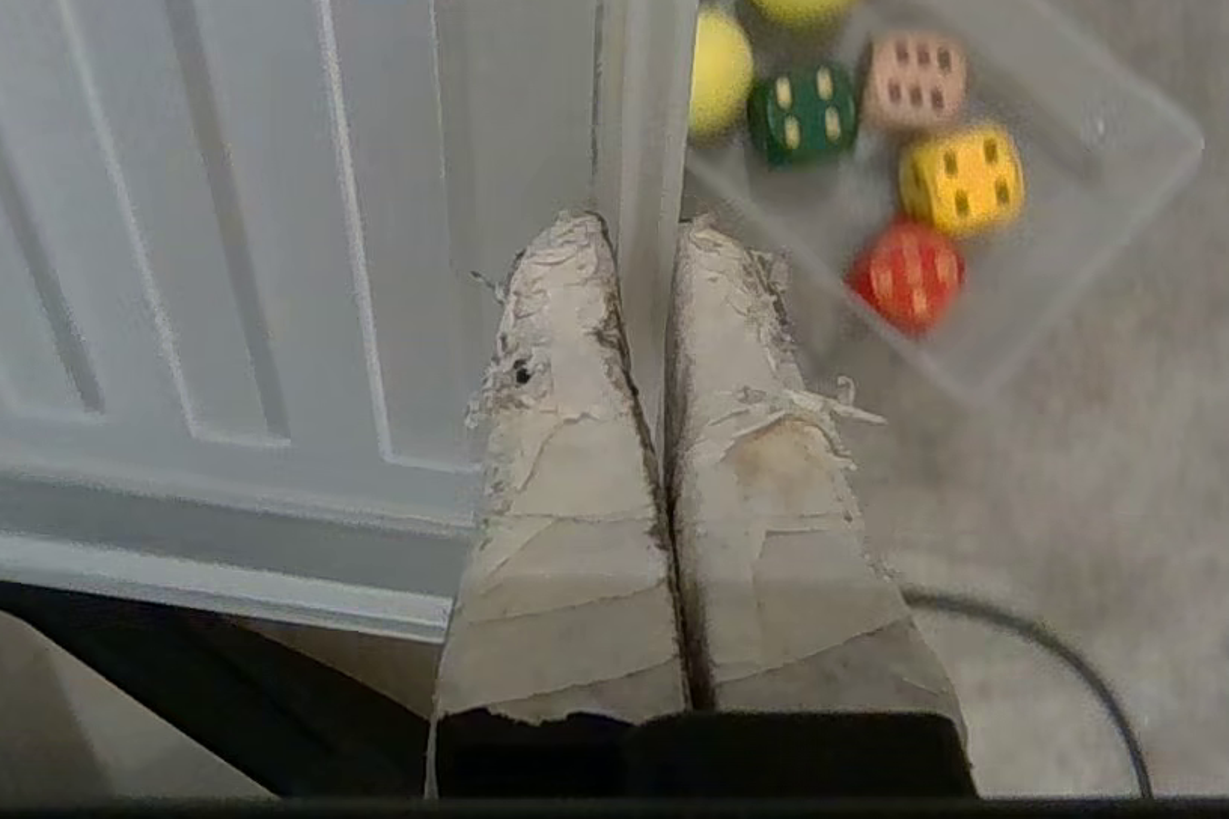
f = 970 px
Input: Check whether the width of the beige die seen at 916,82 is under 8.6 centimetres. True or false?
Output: True.
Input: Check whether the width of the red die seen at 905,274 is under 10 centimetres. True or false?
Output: True.
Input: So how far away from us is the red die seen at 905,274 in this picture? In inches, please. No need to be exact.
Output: The depth is 20 inches.
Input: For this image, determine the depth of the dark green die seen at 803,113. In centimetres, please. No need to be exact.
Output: The depth is 50 centimetres.
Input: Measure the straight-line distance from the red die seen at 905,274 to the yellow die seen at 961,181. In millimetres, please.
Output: approx 56 millimetres
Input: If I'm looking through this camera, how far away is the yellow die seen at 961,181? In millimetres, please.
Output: About 501 millimetres.
